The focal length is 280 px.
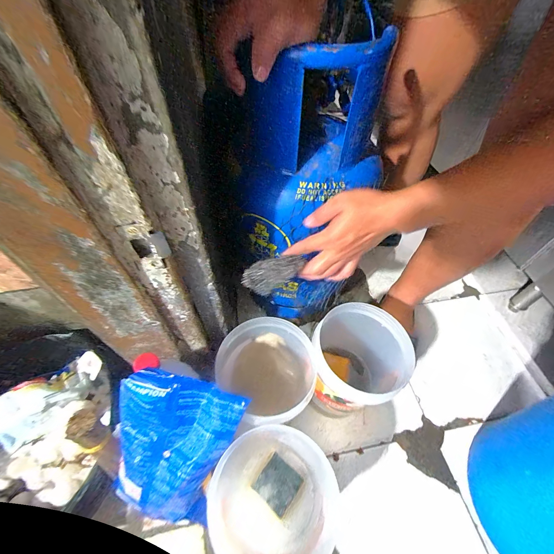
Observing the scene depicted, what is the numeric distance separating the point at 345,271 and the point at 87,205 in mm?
329

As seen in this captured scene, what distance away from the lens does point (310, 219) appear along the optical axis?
40.2 centimetres

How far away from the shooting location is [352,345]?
603mm

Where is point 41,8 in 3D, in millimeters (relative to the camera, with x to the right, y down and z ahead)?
(-129, -146, 152)

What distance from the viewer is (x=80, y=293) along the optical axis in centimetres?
32.5

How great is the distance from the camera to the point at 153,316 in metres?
0.392

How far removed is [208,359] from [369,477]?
387mm

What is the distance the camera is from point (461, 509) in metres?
0.514

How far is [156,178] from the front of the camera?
10.62 inches

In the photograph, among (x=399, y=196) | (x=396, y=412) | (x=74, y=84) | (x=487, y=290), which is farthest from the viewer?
(x=487, y=290)

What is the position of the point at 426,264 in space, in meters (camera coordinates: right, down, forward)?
(0.307, -0.025, 0.572)

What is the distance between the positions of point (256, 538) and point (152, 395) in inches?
13.00

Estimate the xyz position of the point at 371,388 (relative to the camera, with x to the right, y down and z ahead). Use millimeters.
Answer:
(201, 237, 590)

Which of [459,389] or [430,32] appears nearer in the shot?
[430,32]

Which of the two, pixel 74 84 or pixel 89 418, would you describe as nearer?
pixel 74 84

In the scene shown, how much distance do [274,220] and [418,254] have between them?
33.6 cm

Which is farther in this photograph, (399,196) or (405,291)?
(405,291)

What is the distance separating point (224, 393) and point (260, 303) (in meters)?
0.268

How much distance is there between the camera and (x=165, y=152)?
0.253m

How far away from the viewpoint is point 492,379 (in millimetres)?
659

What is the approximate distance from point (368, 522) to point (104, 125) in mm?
692

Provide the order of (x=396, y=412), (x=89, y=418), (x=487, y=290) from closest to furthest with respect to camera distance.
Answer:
(x=89, y=418)
(x=396, y=412)
(x=487, y=290)

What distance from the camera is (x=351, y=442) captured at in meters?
0.574
